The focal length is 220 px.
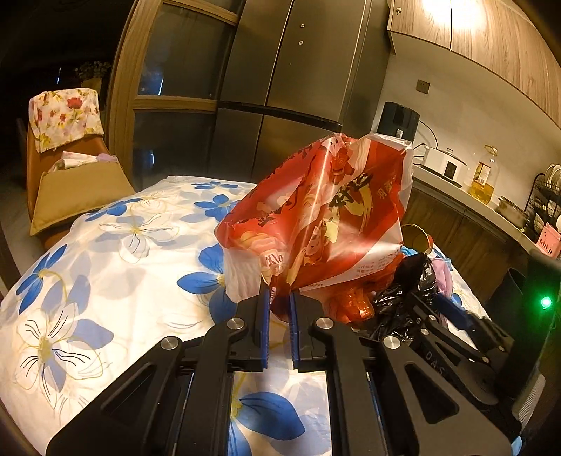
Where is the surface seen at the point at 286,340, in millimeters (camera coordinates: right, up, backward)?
(6, -92, -165)

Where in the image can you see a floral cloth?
[63,115]

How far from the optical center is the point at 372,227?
0.358 feet

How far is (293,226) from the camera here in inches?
4.57

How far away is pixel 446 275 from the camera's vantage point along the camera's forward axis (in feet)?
0.663

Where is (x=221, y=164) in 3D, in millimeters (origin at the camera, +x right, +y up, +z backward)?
(-325, 366, -1155)

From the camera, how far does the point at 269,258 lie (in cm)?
10.8

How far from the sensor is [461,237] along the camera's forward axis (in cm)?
70.6

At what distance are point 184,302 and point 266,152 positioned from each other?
0.913 metres

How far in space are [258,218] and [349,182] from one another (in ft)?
0.185

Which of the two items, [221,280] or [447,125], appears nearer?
[221,280]

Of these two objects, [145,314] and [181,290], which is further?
[181,290]

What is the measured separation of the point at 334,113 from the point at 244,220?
0.806 meters

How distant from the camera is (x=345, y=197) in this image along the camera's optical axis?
0.116 metres

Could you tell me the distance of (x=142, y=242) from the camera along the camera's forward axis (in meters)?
0.210

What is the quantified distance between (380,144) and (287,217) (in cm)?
6.8

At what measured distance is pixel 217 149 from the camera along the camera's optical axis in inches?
44.61

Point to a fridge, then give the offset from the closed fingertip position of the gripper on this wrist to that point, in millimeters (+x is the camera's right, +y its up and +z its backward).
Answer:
(280, 87), offset (7, 669, -690)

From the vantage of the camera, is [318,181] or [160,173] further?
[160,173]
